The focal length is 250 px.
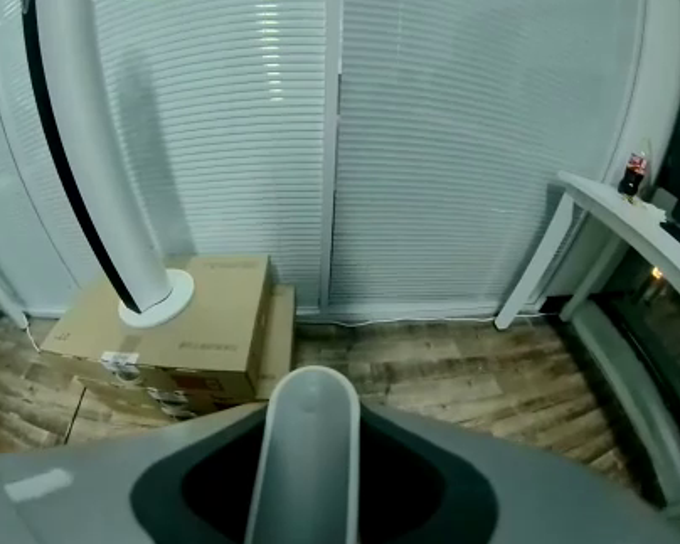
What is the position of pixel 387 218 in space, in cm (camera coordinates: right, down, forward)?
(16.6, -18.5, 86.5)

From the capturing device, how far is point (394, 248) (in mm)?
949

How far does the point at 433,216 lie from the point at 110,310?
110.9 centimetres

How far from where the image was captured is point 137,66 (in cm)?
45.7

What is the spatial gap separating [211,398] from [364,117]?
2.861 feet

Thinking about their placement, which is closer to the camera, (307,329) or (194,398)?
(194,398)

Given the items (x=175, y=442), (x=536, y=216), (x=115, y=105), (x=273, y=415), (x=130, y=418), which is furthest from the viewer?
(x=536, y=216)

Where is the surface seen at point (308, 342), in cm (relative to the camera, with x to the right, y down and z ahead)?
(-12.8, 29.5, 103.1)

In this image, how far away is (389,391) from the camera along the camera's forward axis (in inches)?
35.28

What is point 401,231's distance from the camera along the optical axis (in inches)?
35.52

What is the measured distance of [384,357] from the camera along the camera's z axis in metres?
1.004

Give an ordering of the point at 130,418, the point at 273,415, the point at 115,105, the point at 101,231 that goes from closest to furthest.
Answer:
the point at 273,415 < the point at 101,231 < the point at 115,105 < the point at 130,418

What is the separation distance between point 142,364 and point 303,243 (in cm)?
62.1

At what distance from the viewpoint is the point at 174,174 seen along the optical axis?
0.672 m

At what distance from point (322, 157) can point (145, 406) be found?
0.962 meters

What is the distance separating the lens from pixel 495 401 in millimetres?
874

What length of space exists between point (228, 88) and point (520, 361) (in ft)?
4.943

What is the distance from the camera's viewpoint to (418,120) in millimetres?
666

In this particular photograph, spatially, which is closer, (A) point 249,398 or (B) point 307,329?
(A) point 249,398

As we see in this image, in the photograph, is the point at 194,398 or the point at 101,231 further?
the point at 194,398

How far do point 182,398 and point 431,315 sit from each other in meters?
1.058

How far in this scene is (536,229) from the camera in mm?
939

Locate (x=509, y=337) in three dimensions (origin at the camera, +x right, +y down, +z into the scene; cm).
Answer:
(82.9, 31.3, 111.5)
